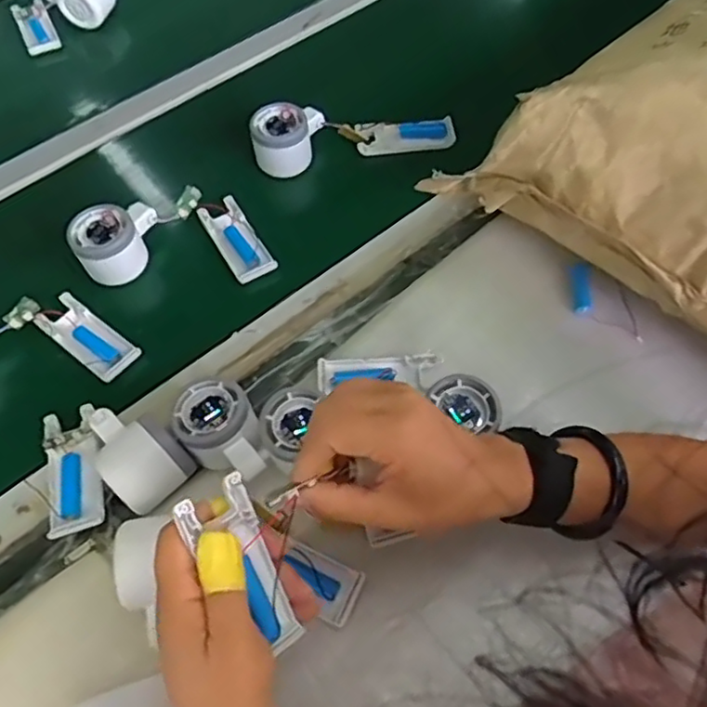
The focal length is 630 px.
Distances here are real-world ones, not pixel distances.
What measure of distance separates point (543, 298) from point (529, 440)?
0.22 m

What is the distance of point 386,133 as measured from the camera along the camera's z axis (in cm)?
68.1

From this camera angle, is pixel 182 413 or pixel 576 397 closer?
pixel 182 413

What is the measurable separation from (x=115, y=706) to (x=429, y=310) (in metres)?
0.38

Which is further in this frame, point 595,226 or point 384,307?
point 384,307

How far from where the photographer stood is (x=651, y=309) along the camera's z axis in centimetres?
53.2

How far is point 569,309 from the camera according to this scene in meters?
0.56

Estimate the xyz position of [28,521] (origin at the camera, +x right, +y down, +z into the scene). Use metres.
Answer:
(-0.249, 0.129, 0.489)

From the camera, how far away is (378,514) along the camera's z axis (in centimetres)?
33.5

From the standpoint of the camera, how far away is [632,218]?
45.1cm

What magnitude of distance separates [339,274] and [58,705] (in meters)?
0.39

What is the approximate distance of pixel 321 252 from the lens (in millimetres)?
739

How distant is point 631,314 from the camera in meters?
0.55

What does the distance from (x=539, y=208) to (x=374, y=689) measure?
0.38m

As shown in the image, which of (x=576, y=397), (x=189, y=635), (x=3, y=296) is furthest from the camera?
(x=3, y=296)

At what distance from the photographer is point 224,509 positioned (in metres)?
0.35

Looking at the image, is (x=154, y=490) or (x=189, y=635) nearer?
(x=189, y=635)

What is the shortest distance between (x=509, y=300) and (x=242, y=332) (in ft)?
0.79

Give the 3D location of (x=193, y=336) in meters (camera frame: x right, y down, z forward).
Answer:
(-0.146, -0.015, 0.582)

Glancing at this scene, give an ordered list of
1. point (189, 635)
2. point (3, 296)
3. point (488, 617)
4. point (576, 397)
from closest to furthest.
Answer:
point (189, 635), point (488, 617), point (576, 397), point (3, 296)

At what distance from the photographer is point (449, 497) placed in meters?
0.34

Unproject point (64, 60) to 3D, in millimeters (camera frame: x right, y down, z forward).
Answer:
(-362, -367, 794)

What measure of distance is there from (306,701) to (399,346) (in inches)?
11.19
